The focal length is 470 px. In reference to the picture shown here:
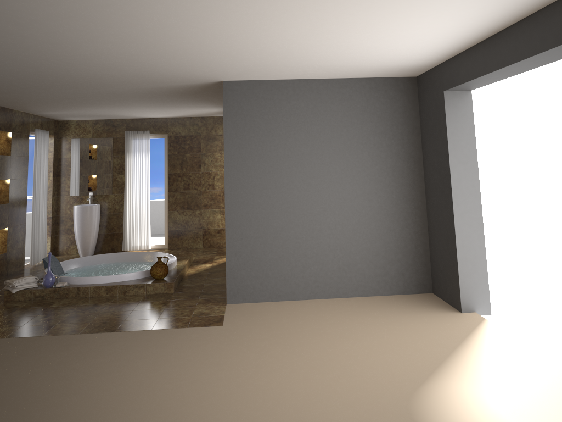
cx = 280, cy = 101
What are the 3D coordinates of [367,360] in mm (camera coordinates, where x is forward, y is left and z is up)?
(3606, -657, -1967)

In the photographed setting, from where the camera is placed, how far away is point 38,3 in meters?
2.85

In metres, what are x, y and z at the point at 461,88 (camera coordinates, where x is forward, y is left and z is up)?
(4.78, -1.82, 0.14)

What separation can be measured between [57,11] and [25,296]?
4274 mm

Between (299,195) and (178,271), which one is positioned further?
(178,271)

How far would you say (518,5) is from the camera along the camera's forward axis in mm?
3201

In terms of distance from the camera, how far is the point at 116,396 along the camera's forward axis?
317 cm

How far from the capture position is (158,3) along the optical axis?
9.55ft

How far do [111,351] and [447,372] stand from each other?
2.67 meters

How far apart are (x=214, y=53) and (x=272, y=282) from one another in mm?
2713

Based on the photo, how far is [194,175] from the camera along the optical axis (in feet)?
30.0

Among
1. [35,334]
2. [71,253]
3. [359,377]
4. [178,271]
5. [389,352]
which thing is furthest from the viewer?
[71,253]

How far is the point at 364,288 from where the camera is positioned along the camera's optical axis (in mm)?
5346

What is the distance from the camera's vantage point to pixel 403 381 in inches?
128

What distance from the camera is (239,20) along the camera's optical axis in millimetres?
3313

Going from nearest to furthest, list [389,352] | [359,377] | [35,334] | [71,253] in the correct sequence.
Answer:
[359,377] < [389,352] < [35,334] < [71,253]

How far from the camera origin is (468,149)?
4.88 m

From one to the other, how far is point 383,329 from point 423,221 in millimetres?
1566

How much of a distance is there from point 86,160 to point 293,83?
5321mm

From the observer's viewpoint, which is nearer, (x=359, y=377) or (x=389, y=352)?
(x=359, y=377)

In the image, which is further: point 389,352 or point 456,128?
point 456,128

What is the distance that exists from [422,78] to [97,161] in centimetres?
638

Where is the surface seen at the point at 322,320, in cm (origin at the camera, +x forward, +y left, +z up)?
(458, -41, -211)
